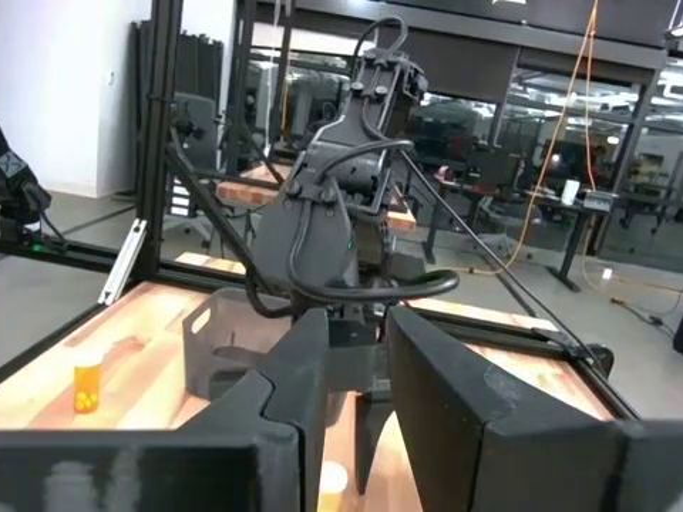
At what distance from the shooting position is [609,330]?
3.367 m

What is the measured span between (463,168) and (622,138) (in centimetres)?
161.7

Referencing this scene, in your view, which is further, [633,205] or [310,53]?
[633,205]

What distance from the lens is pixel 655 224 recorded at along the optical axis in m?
4.666

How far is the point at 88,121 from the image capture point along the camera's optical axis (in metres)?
3.989

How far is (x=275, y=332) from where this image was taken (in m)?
0.610

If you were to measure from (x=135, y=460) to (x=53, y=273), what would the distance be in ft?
10.579

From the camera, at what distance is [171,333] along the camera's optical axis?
0.621m

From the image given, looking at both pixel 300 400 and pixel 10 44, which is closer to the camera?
pixel 300 400

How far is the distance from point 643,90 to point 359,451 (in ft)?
17.071

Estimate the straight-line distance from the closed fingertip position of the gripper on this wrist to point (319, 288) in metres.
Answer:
0.168

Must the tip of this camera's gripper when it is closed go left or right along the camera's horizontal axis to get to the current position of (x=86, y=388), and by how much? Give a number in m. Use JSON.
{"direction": "left", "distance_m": 0.253}

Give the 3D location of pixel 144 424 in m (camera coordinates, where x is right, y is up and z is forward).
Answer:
(-0.192, -0.164, 0.443)

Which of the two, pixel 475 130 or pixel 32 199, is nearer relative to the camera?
pixel 32 199

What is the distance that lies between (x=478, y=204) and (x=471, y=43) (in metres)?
1.467

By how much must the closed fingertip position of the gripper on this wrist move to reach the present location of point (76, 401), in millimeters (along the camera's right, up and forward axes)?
(-265, -124, 331)

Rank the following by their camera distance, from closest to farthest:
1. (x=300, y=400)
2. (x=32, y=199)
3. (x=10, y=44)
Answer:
1. (x=300, y=400)
2. (x=32, y=199)
3. (x=10, y=44)

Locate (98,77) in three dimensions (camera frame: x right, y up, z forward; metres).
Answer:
(-2.103, 1.547, 3.903)

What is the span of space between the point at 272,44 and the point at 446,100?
1681mm

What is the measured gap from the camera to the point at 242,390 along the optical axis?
0.068 meters

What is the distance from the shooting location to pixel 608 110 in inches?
174.57

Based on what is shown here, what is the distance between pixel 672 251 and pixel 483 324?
4.956 m

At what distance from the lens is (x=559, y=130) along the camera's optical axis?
14.466 feet

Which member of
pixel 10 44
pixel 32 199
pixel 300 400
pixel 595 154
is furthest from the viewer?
pixel 595 154

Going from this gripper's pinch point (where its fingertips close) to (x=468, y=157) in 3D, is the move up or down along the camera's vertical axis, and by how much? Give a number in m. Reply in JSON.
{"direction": "up", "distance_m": 0.884}

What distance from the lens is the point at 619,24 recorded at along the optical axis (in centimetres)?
426.0

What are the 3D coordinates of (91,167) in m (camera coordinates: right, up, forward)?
(-2.273, 0.809, 4.110)
